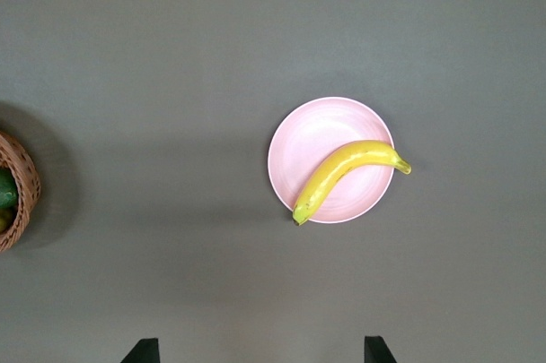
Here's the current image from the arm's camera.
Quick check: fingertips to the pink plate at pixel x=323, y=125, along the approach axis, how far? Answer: 398 millimeters or so.
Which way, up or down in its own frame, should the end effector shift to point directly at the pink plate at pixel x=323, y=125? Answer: It's up.
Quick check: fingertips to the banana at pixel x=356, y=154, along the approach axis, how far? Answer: 366 millimeters or so.
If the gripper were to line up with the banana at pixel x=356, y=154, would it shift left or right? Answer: My answer: right.
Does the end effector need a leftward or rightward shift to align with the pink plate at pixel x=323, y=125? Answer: Looks like right.
